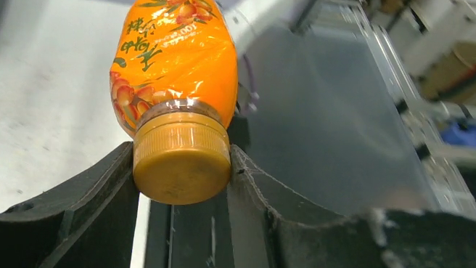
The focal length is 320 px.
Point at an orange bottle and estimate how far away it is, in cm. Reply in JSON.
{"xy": [174, 67], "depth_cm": 13.8}
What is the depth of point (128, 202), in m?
0.118
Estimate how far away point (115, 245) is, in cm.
9.9
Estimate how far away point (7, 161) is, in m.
0.483
